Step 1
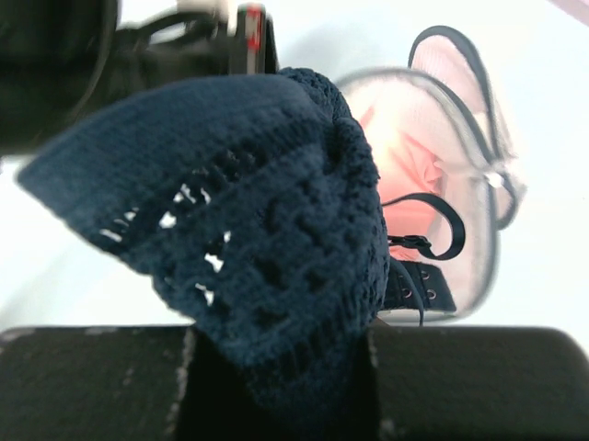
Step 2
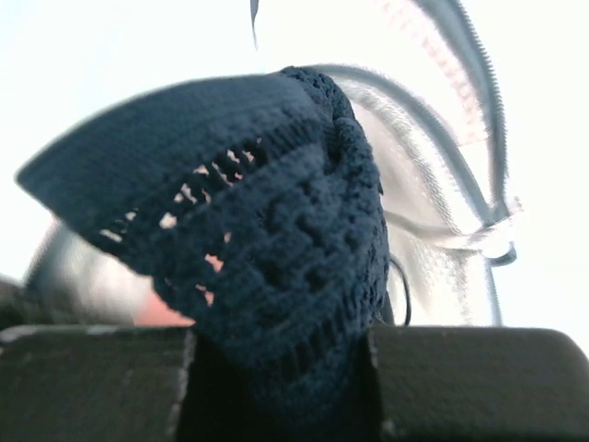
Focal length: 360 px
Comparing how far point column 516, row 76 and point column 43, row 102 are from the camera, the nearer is point column 43, row 102.
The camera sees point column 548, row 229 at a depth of 30.4 cm.
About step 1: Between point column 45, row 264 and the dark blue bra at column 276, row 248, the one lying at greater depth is point column 45, row 264.
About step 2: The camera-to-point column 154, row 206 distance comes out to 6.0 cm.
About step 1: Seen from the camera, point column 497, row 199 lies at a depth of 30.7 cm.
